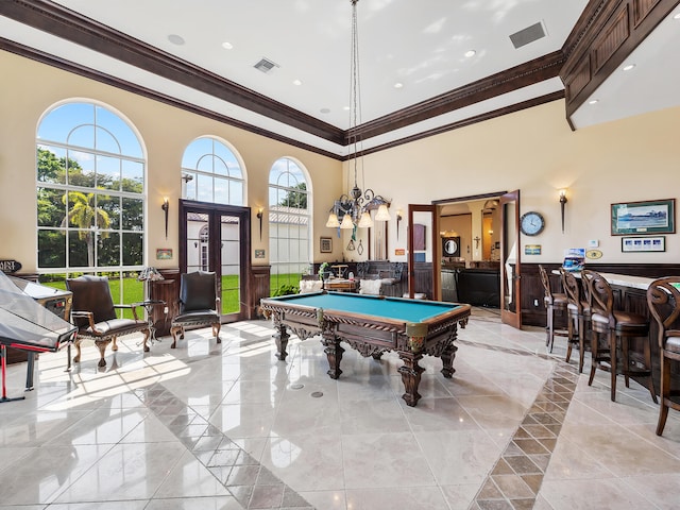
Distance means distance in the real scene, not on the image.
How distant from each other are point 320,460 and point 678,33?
4638 millimetres

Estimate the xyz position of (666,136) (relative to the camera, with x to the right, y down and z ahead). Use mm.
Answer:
(4723, -1712, 4523)

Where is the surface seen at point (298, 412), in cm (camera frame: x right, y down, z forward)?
(-36, 135, 268)

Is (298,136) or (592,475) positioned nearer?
(592,475)

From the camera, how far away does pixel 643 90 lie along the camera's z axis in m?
3.92

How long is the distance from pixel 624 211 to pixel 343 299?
15.0 ft

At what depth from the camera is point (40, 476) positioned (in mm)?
1915

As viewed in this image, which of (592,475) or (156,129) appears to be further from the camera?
(156,129)

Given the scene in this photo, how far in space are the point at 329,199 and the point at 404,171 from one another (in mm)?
2049

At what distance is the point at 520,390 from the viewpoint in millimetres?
3080

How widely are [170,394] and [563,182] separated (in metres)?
6.49

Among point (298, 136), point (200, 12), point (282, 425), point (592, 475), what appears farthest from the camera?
point (298, 136)

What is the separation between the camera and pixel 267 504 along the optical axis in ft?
5.58

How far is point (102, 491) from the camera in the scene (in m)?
1.79

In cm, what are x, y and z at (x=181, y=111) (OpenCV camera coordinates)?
(-280, -254, 551)

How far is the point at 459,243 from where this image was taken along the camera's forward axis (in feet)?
40.9

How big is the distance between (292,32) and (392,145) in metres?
3.98

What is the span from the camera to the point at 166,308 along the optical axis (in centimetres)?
530

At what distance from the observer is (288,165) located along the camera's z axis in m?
7.49

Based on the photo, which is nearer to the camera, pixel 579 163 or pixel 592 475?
pixel 592 475

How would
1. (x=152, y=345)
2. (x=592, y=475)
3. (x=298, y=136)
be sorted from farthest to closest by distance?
(x=298, y=136) → (x=152, y=345) → (x=592, y=475)

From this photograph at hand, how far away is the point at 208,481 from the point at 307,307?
5.83 feet

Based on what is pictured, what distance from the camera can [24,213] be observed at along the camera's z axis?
4047 millimetres
